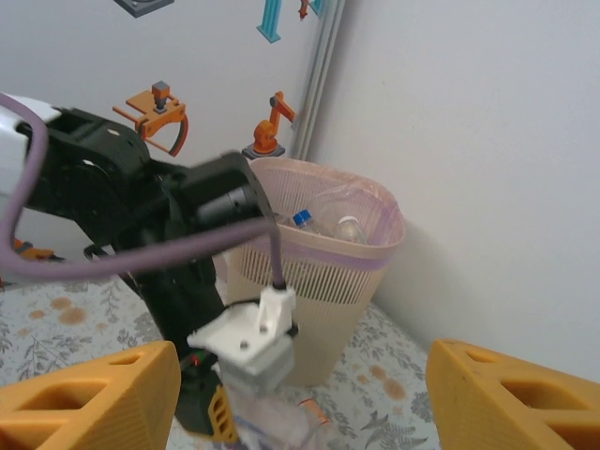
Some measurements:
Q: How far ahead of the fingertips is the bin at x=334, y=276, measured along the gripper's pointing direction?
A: 13.2 inches
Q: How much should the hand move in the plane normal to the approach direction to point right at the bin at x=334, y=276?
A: 1.7 inches to the right; 8.0 inches down
